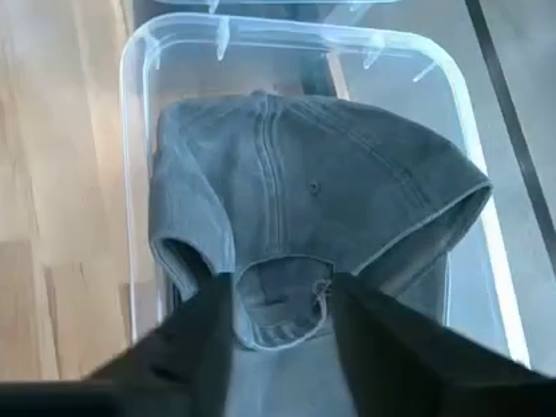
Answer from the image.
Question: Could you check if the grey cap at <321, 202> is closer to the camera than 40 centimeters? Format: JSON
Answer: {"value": true}

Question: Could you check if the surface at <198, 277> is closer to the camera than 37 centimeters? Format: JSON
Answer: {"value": true}

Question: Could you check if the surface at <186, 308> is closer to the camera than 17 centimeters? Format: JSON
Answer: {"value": true}

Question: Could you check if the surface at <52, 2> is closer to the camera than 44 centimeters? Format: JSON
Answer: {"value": true}

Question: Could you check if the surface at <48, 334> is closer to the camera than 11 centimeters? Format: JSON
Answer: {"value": false}

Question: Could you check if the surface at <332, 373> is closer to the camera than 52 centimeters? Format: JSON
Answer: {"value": true}

